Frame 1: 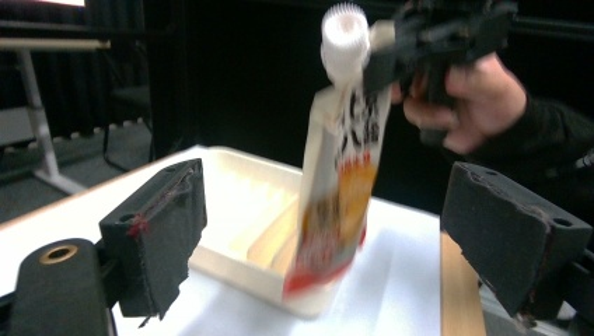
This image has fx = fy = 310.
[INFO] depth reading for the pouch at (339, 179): 18.8 centimetres.
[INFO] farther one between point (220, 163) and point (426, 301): Point (220, 163).
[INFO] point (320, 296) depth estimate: 28.8 centimetres.
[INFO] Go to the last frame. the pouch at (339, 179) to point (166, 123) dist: 146.6 centimetres.
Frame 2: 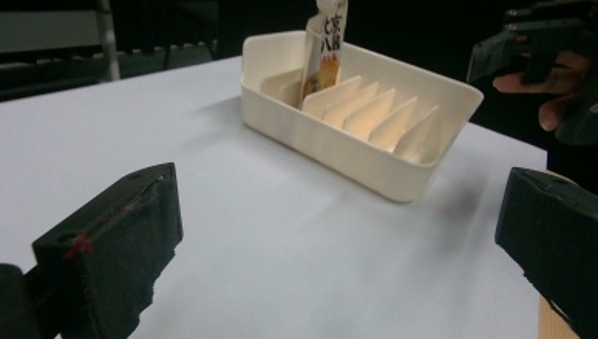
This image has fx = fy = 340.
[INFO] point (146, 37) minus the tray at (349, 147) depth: 193.4 centimetres.
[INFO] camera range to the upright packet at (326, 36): 32.8 centimetres.
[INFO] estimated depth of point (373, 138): 31.0 centimetres.
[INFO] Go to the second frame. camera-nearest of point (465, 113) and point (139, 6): Point (465, 113).
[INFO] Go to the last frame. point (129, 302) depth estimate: 7.0 centimetres.
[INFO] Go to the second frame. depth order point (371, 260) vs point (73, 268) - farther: Point (371, 260).
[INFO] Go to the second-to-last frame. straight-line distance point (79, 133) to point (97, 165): 53.6 centimetres.
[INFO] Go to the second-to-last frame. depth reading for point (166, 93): 140.3 centimetres.
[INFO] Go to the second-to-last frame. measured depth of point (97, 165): 179.2 centimetres.
